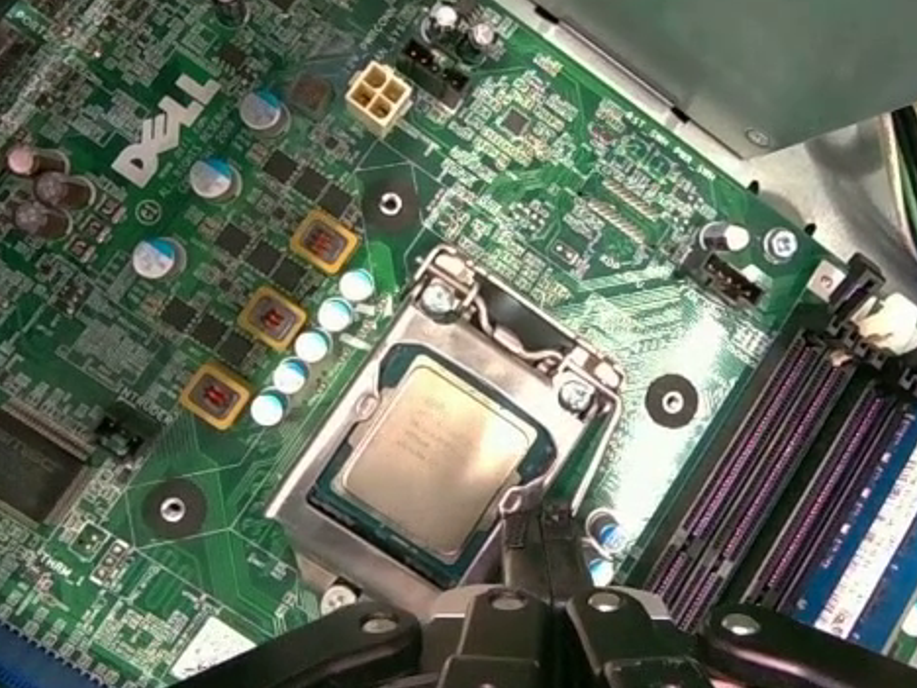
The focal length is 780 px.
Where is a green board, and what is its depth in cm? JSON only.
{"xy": [549, 179], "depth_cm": 17.0}
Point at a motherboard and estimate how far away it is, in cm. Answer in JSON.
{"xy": [310, 208], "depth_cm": 16.2}
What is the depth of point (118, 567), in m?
0.15
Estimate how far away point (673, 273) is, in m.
0.17
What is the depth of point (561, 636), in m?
0.11
